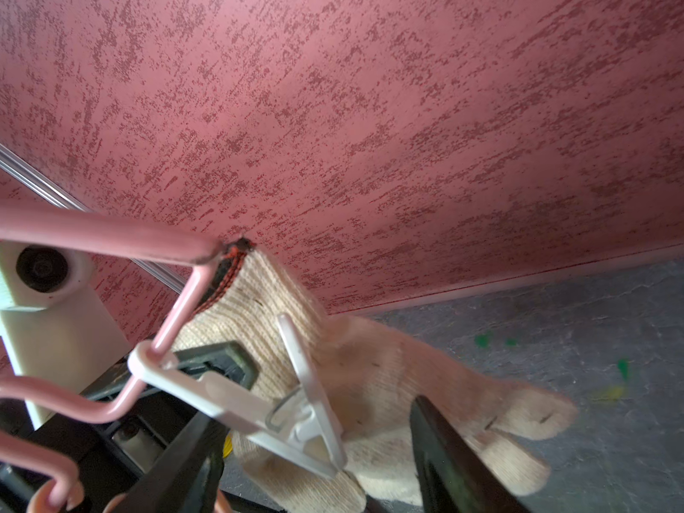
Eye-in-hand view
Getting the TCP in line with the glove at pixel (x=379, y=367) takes one inch to the right and zero inches up.
